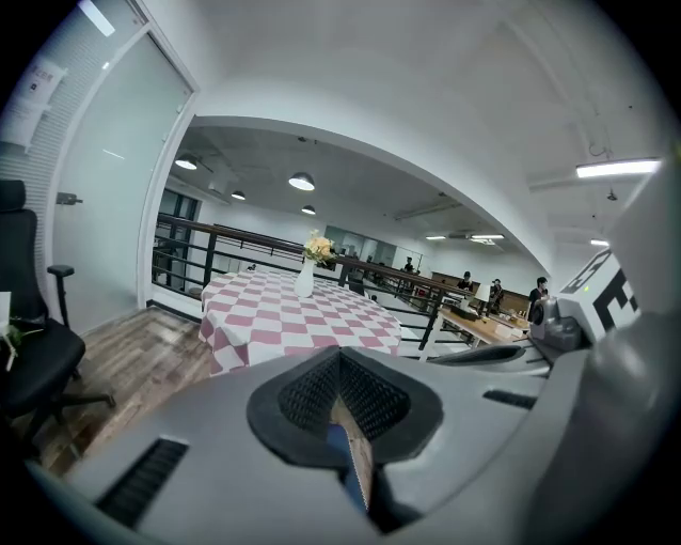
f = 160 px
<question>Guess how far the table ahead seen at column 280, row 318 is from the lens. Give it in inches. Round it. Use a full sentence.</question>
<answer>Seen from the camera, the table ahead seen at column 280, row 318 lies at a depth of 21in.</answer>
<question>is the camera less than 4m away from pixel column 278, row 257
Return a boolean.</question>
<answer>False</answer>
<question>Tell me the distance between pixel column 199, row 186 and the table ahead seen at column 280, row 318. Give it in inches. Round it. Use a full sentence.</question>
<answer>The distance separating pixel column 199, row 186 and the table ahead seen at column 280, row 318 is roughly 219in.</answer>
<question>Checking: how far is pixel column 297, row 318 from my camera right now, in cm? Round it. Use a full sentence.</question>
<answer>The distance from the camera to pixel column 297, row 318 is 57cm.</answer>
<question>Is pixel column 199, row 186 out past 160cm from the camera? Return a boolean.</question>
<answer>True</answer>
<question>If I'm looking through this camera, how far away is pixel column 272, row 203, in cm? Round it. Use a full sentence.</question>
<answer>From the viewpoint of this photo, pixel column 272, row 203 is 509cm away.</answer>
